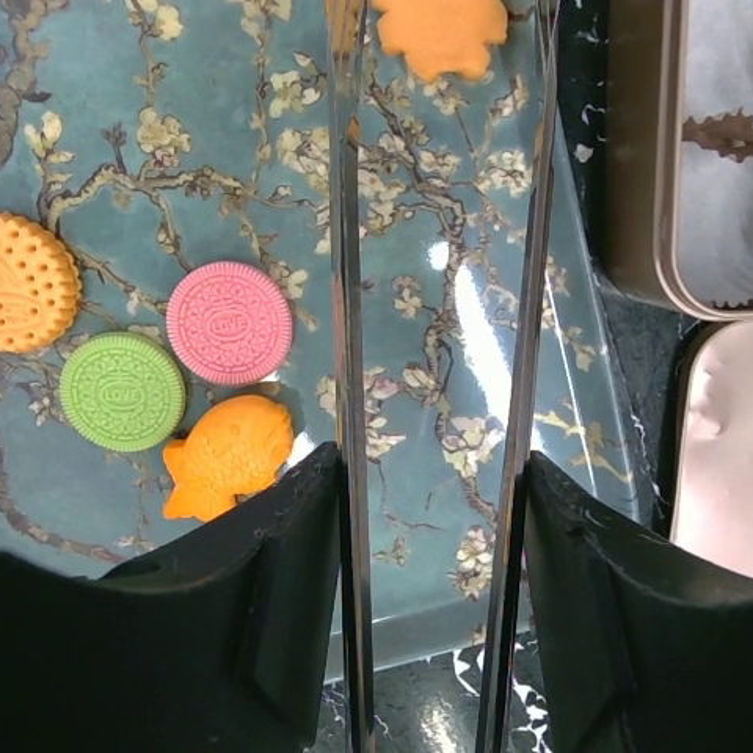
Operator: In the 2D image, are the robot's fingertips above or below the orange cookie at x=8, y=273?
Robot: In the 2D image, the robot's fingertips are below the orange cookie at x=8, y=273.
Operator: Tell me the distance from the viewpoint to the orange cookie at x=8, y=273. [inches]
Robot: Its depth is about 8.1 inches.
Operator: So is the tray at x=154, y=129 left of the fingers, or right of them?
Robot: left
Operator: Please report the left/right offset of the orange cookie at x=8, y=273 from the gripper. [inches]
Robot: Estimate: 5.8 inches to the left.
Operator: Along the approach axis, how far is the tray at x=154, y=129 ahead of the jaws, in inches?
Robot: It's 4.7 inches.
